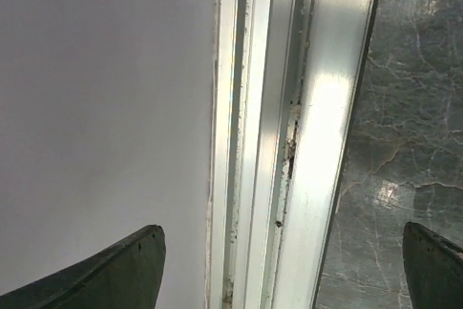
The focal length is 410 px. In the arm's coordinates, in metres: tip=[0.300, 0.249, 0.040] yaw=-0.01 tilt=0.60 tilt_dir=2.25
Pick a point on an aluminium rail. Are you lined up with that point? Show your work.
Aluminium rail: pixel (315, 142)
Spot straight below the gripper: (313, 194)
Offset right in the image ≈ -0.001 m
Offset up in the image ≈ 0.023 m
Image right, in the arm's axes = (cos(yaw), sin(yaw)) = (cos(-0.01), sin(-0.01)) = (1.000, -0.010)
Image up, in the arm's axes = (-sin(yaw), cos(yaw)) = (0.010, 1.000)
Move = offset right × image right + offset up × image up = -0.001 × (1.000, -0.010) + 0.023 × (0.010, 1.000) = (-0.001, 0.023) m
Target = tip + move = (0.300, 0.249) + (-0.001, 0.023) = (0.299, 0.272) m
Length of the move = √((-0.001)² + 0.023²) = 0.023 m
Lined up (within 0.02 m)? 0.023 ≥ 0.02, so no
